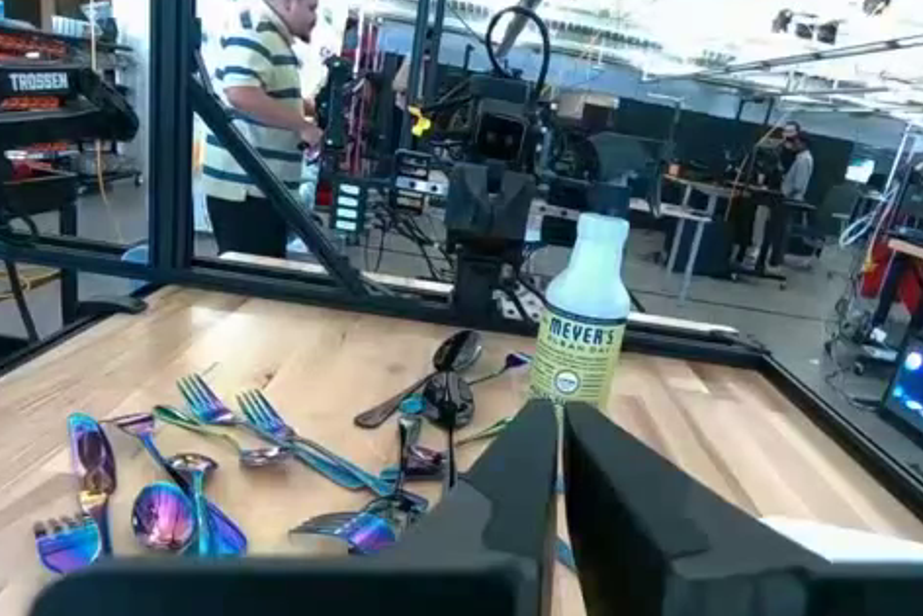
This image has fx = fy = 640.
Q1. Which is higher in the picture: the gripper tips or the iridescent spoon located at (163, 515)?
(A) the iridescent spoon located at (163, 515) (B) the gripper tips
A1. B

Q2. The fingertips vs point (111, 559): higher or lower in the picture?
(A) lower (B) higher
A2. B

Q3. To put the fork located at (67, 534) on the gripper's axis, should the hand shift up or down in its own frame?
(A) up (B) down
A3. B

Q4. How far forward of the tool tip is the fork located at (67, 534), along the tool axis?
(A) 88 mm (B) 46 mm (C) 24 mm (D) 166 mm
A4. D

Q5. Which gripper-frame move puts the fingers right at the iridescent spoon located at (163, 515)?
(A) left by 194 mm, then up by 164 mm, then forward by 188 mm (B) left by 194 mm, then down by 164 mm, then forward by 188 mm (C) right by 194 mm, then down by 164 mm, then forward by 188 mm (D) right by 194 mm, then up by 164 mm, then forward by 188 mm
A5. B

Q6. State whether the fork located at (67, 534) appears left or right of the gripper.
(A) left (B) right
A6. A

